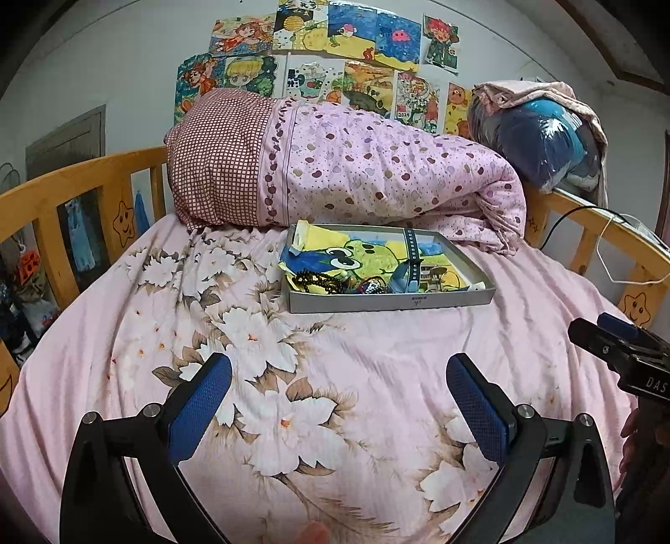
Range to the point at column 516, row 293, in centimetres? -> roughly 40.5 centimetres
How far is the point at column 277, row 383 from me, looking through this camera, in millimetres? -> roughly 236 millimetres
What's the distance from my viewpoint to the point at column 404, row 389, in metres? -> roughly 0.242 metres
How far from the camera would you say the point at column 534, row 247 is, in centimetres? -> roughly 60.0 centimetres
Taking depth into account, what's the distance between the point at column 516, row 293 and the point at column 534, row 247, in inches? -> roughly 13.5 inches
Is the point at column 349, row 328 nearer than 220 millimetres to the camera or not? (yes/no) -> no
